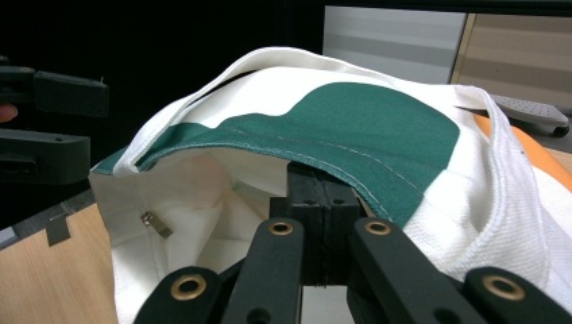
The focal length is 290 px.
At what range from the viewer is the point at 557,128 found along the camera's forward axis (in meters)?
1.495

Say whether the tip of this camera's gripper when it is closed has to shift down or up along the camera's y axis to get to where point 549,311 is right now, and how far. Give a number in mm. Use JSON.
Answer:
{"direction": "down", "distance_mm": 17}

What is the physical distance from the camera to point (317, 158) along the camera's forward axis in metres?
0.102

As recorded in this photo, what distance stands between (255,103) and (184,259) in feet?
0.417

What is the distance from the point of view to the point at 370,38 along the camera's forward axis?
1.450m

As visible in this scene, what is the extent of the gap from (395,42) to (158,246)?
1.463m

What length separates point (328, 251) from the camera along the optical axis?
0.262ft

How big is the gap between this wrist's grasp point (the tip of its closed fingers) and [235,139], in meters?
0.039

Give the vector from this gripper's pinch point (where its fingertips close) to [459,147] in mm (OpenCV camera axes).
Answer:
(68, -15, 16)

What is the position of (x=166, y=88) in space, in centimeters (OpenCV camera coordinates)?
(-36.3, -22.9, 89.7)

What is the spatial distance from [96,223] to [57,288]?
8.4 cm

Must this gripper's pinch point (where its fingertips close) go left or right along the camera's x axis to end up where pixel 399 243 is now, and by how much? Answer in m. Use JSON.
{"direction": "right", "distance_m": 0.017}

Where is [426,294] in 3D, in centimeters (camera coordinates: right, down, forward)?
(2.5, 2.3, 5.0)

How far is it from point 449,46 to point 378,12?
36.1 centimetres

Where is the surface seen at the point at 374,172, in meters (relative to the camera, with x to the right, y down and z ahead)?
(0.030, 0.003, 0.099)

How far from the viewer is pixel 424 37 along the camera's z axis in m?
1.289

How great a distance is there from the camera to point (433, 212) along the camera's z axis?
95 millimetres

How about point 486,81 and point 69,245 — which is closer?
point 69,245

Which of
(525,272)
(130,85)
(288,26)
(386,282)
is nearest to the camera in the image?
(386,282)

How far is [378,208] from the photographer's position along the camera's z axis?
9.1 cm

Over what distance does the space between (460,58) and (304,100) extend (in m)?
1.377

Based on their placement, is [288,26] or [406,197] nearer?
[406,197]

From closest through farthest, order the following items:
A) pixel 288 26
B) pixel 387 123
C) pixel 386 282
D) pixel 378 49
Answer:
pixel 386 282
pixel 387 123
pixel 288 26
pixel 378 49

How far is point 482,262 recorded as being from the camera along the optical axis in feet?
0.278

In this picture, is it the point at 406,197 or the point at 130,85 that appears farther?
the point at 130,85

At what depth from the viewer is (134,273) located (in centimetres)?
19.5
